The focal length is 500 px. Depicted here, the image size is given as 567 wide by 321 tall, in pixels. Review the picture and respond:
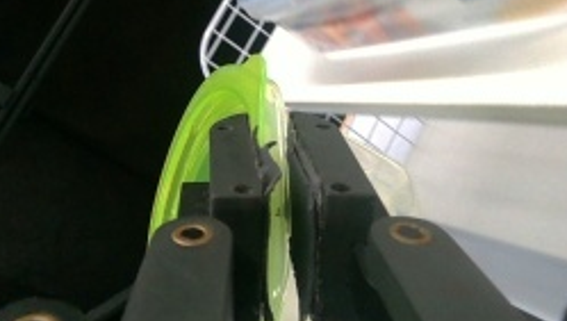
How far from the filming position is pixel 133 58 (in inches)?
47.42

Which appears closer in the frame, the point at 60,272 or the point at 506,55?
the point at 506,55

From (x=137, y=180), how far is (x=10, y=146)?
0.320m

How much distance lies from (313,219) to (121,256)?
4.183ft

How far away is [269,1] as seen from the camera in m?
0.265

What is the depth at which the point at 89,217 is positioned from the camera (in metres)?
1.209

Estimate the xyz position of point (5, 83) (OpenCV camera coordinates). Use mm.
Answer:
(-637, -176, 1062)

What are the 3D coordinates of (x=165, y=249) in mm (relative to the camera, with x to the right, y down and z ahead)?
(-16, 12, 68)

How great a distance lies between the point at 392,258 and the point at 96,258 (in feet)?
4.196

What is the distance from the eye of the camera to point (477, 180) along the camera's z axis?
42.7 centimetres

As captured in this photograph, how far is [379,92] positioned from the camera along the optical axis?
25.7cm

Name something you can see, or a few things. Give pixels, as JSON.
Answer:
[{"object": "lid", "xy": [194, 151]}]

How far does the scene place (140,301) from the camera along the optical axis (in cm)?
5.8

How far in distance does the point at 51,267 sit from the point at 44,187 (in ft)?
0.649

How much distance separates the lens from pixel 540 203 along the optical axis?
1.230 feet

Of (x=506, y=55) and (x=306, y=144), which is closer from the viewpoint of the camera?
(x=306, y=144)

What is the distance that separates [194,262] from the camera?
0.066 meters

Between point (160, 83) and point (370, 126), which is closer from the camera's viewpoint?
point (370, 126)
